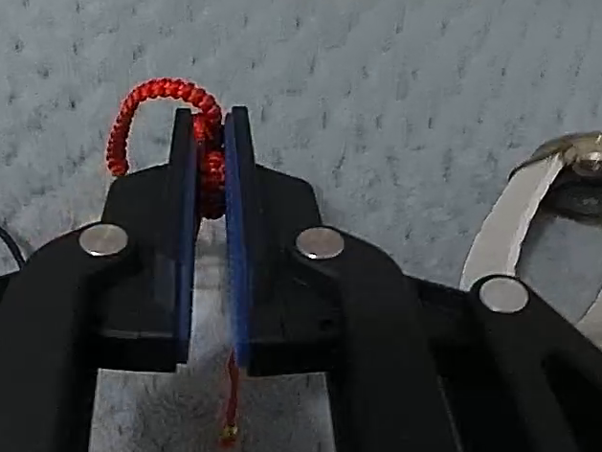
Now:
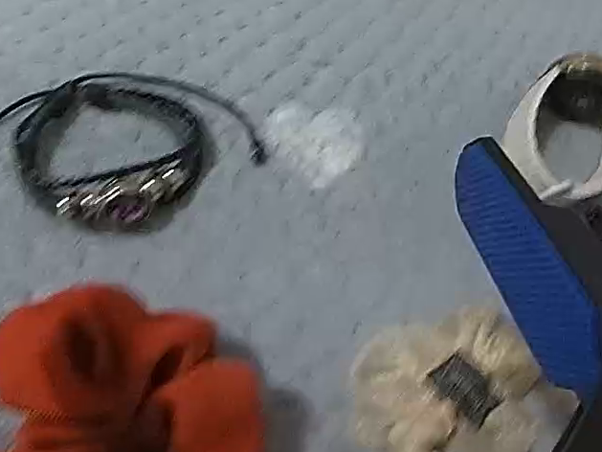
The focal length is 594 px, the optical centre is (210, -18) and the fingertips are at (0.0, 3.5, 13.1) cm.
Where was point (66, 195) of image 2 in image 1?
out of view
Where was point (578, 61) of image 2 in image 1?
[591, 146]
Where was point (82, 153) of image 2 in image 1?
out of view
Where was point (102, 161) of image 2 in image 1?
out of view
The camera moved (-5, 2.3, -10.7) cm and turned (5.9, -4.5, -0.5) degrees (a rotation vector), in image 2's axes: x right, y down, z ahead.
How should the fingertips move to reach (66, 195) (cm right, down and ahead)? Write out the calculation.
Same point in image 1: out of view, so can't triangulate
Estimated depth ≈ 19.0 cm
Right of the camera ≈ -4.9 cm
Down from the camera ≈ 7.3 cm
From the fingertips = (right, down, depth) − fingertips = (-4.9, 7.3, 19.0) − (0.0, 3.5, 13.1) = (-4.9, 3.8, 5.9) cm
Is that point where the fingertips would close? no
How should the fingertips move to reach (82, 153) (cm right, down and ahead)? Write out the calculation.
Same point in image 1: out of view, so can't triangulate
Estimated depth ≈ 21.5 cm
Right of the camera ≈ -4.8 cm
Down from the camera ≈ 6.5 cm
From the fingertips = (right, down, depth) − fingertips = (-4.8, 6.5, 21.5) − (0.0, 3.5, 13.1) = (-4.8, 3.0, 8.4) cm
Is that point where the fingertips would close? no
